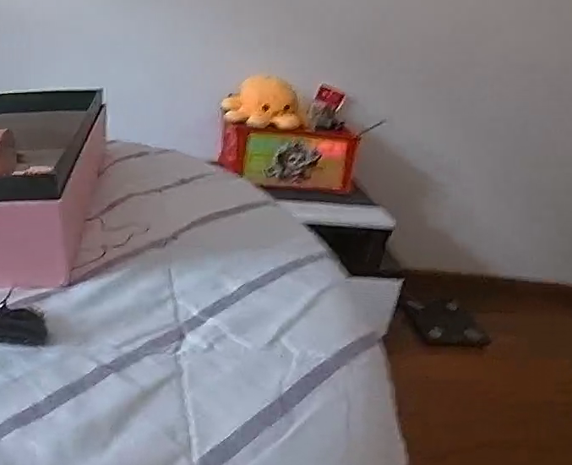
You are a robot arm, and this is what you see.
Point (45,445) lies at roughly 0.14m from the camera.
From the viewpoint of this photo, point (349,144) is 1.29m away.
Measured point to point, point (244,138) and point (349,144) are 0.26m apart.
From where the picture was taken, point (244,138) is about 1.22m away.
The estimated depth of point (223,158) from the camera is 1.38m.
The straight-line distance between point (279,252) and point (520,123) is 1.60m.
